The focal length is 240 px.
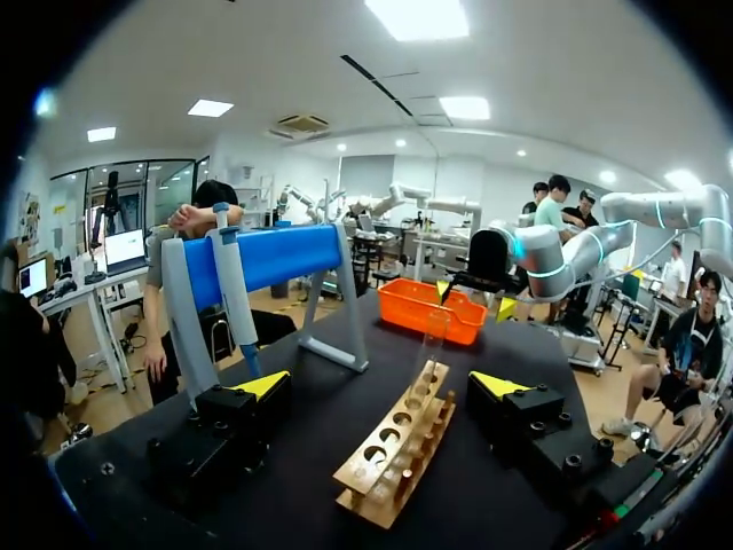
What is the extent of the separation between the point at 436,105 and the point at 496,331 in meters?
3.187

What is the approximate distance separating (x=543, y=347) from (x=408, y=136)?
4.373m

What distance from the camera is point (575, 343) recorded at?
1580 mm

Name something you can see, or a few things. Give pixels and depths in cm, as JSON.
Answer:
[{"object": "rack", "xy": [395, 448], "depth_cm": 20.6}]

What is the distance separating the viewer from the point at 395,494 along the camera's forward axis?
0.198 m

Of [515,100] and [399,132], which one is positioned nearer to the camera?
[515,100]

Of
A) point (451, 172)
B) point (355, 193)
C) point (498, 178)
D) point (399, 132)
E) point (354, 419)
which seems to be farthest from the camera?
point (355, 193)

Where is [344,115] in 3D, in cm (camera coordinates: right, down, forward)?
(-53.4, -271.1, 312.0)

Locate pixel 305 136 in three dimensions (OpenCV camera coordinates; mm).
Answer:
(-1500, -3092, 4168)

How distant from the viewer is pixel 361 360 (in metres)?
0.452

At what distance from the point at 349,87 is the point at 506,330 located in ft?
10.045

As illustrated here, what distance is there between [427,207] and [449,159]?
365.2cm

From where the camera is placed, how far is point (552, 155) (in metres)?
2.872

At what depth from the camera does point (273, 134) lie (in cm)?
366.7

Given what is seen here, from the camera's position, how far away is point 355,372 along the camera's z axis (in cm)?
44.8

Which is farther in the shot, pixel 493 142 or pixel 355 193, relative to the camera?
pixel 355 193

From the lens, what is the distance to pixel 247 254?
25.2 cm

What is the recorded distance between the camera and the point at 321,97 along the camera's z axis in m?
2.473
